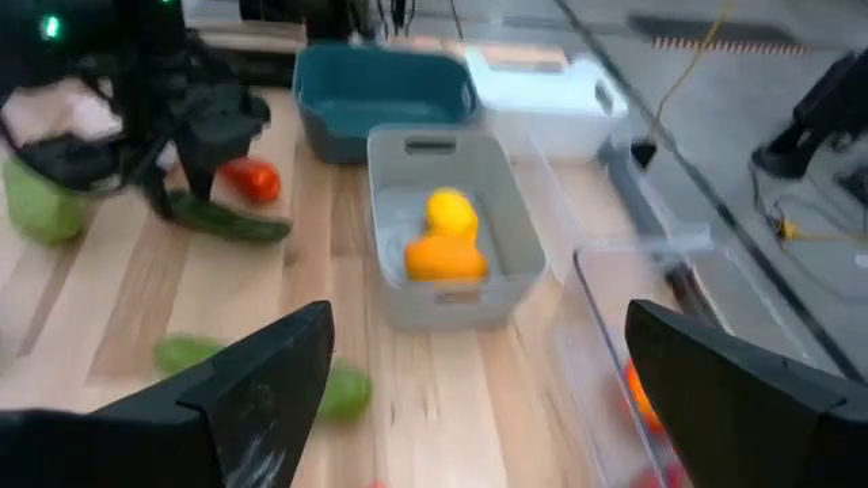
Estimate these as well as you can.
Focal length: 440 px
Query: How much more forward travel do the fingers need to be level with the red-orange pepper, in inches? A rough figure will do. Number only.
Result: 14
